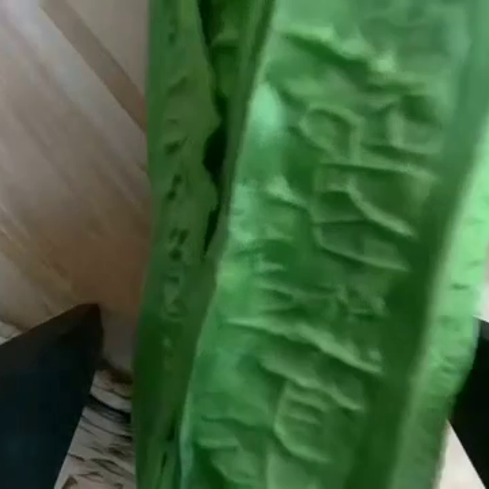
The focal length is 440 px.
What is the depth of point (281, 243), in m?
0.07
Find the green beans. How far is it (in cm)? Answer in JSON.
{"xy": [321, 273], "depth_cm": 6.7}
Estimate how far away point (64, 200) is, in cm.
10.3
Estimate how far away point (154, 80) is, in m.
0.09
